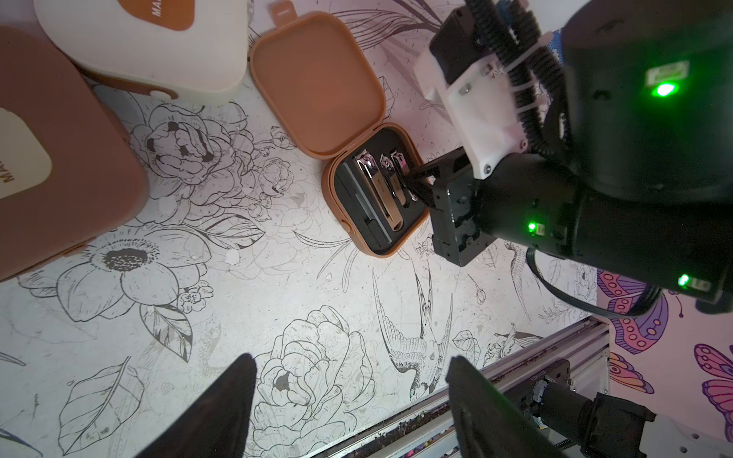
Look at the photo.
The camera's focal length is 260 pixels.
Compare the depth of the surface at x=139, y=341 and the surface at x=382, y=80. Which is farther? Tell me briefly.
Probably the surface at x=382, y=80.
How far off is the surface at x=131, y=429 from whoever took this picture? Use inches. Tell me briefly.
I'd estimate 7.1 inches.
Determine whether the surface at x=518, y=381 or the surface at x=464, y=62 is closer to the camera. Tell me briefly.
The surface at x=464, y=62 is nearer.
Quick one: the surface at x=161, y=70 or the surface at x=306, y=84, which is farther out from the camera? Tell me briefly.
The surface at x=306, y=84 is further.
